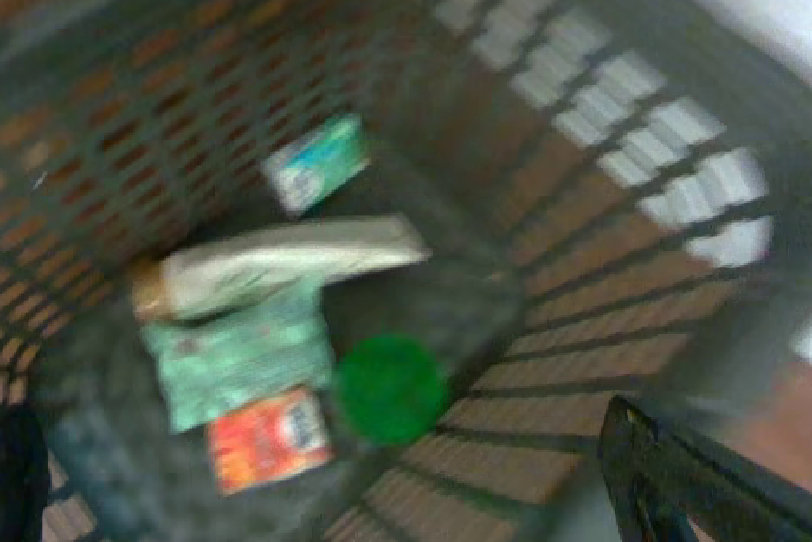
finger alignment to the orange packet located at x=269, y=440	4 cm left, then 23 cm down
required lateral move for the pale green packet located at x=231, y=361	Left
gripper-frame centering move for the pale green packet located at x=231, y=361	7 cm left, then 19 cm down
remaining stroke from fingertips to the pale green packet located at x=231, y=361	25 cm
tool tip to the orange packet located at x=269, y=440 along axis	22 cm
